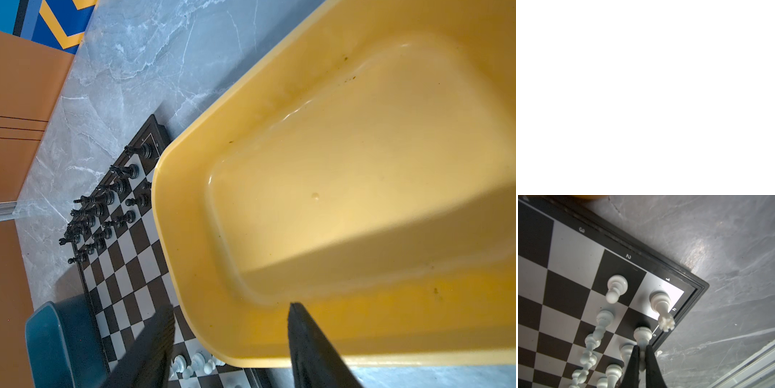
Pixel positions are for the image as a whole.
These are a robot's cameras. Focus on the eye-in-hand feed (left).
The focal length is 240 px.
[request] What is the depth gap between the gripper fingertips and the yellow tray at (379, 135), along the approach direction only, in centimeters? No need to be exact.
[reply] Around 10 cm.
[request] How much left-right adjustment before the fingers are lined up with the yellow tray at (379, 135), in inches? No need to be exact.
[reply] Right: 4 in.
